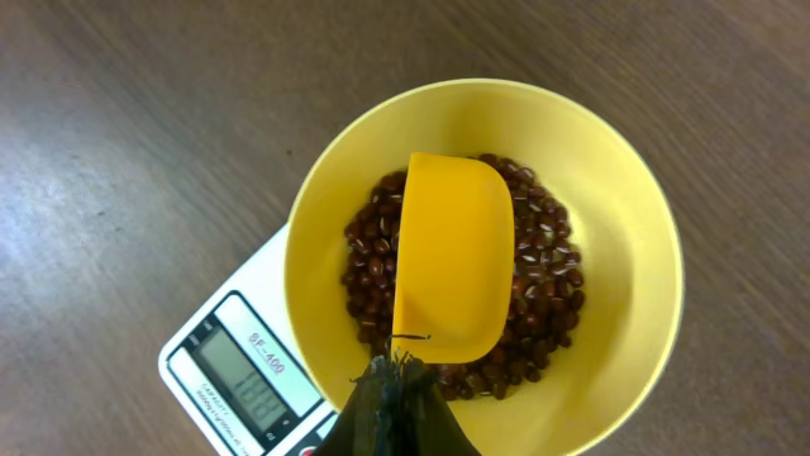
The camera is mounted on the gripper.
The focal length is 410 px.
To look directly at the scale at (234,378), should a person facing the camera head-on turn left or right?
right
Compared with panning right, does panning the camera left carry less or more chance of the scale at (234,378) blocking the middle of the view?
more
